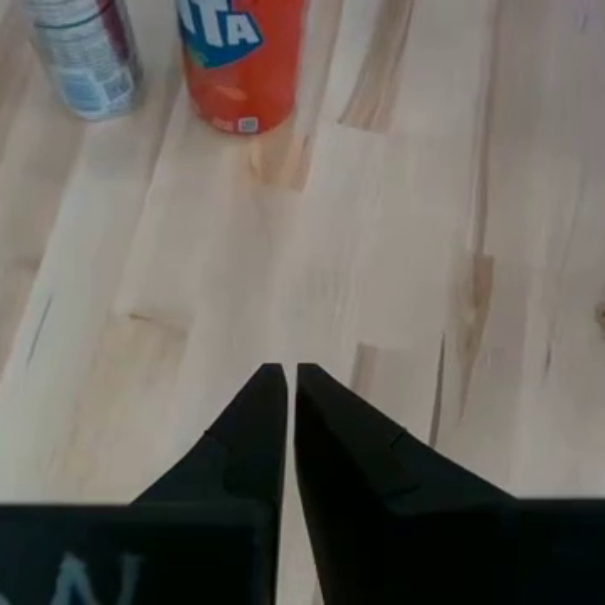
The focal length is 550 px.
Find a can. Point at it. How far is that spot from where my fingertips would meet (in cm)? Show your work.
Where the fingertips would meet: pixel (297, 391), depth ~ 10.9 cm
Can: pixel (83, 31), depth ~ 25.8 cm
Forward = object depth - fingertip depth = 25.8 - 10.9 = 14.9 cm
Right of the fingertips ~ -8.7 cm
Down from the fingertips ~ -14.6 cm
Straight-line distance = sqrt(forward**2 + right**2 + down**2) = sqrt(14.9**2 + (-8.7)**2 + (-14.6)**2) = 22.6 cm
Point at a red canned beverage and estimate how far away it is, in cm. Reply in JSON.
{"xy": [239, 32], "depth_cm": 23.7}
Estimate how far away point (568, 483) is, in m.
0.267
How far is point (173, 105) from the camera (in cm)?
32.9
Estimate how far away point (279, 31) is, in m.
0.242
